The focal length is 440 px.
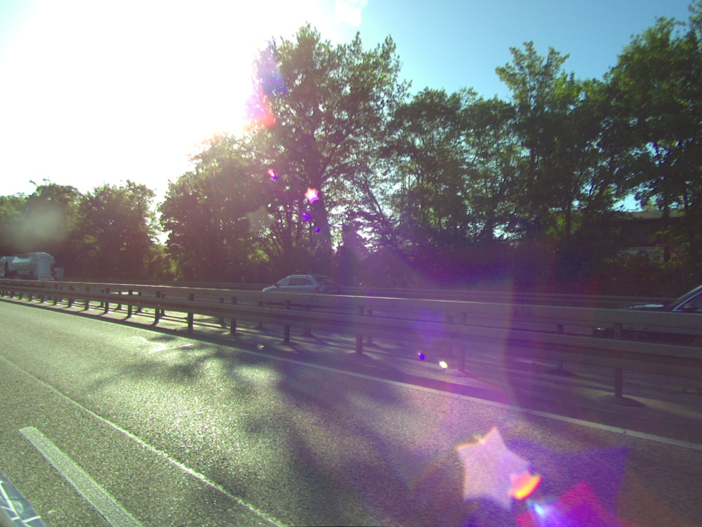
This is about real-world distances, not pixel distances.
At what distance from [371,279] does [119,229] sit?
35632 millimetres

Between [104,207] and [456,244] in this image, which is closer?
[456,244]

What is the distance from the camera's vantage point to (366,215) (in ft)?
91.2

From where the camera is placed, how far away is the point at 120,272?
54431mm

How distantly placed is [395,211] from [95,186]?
46458 millimetres

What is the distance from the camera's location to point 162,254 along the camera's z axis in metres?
49.7

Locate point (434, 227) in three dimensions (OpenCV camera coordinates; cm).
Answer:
(501, -211, 2647)

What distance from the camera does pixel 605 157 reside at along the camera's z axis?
19.3 metres

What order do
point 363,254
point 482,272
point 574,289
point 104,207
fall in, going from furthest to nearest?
point 104,207 → point 363,254 → point 482,272 → point 574,289

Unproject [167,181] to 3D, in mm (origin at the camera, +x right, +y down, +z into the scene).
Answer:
(-19719, -8555, 46735)

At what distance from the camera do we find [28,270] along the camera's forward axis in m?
49.4

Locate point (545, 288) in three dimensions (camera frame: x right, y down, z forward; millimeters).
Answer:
(9252, 1174, 21017)

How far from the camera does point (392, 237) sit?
2792 centimetres

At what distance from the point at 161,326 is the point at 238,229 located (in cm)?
2987

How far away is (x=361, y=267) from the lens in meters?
30.2

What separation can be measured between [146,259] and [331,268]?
34.8 m

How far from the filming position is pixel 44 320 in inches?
504

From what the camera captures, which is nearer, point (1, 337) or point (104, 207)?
point (1, 337)

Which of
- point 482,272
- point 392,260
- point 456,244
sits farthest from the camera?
point 392,260

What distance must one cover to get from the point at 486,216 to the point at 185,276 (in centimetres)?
3296

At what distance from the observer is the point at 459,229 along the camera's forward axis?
80.8ft

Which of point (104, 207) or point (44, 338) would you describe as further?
point (104, 207)

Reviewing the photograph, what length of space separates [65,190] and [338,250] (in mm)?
57790
